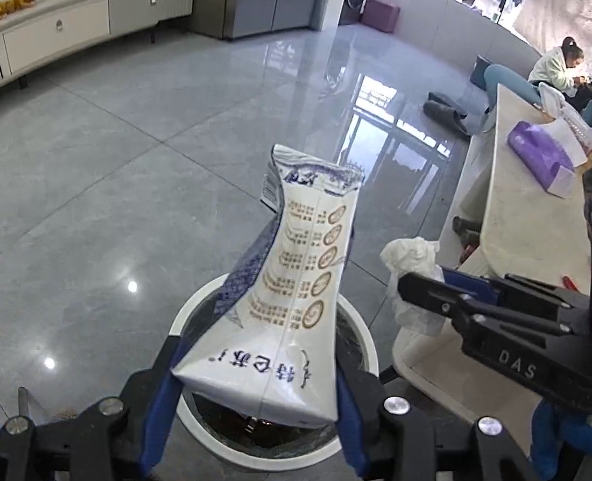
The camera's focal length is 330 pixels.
### Pick the farther one: the surface at (98, 78) or the surface at (313, 450).
the surface at (98, 78)

### Pick the farther one: the surface at (528, 170) or the surface at (296, 178).
the surface at (528, 170)

### Pick the farther one: the surface at (148, 100) or the surface at (416, 317).
the surface at (148, 100)

### how far is it the surface at (313, 117) to the surface at (528, 170)
Report lengths in millimeters.
894 millimetres

